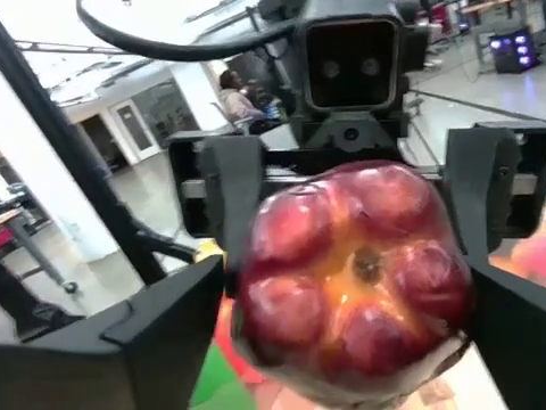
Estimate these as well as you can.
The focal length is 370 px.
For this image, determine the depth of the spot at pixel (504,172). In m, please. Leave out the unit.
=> 0.150
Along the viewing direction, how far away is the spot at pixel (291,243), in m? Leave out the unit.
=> 0.087
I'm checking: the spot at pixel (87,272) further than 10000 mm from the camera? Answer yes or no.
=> No.
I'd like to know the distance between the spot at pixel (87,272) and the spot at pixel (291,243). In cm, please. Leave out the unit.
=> 464.1
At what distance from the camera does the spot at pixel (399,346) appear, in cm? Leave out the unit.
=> 7.8
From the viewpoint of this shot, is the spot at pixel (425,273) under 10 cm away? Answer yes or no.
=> Yes.
